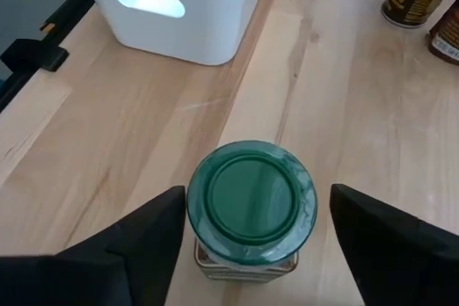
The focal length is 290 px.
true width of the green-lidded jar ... 1.6 in
